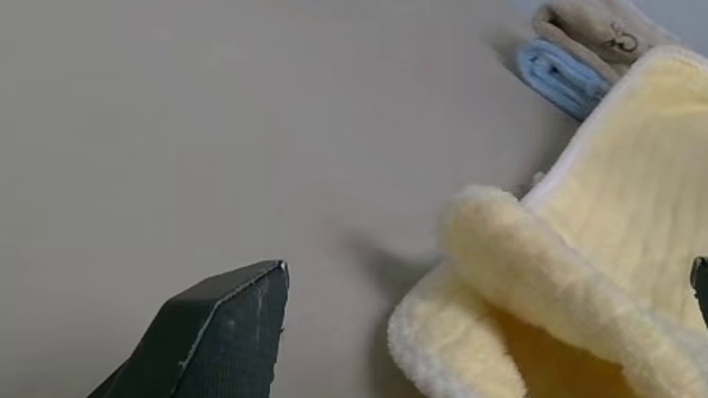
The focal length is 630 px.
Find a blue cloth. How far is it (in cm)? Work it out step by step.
Location: (547, 69)
Endpoints: (544, 97), (572, 56)
Apparent span = √((572 − 544)² + (97 − 56)²) = 50 px
Physical span ≈ 4.3 cm
Distance from the camera = focal length × physical span / apparent span = 630 × 4.3 / 50 = 54.2 cm
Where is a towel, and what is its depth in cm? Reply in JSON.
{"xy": [608, 317], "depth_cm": 15.8}
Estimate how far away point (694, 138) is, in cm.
43.0
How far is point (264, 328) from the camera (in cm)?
9.3
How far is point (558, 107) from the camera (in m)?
0.568
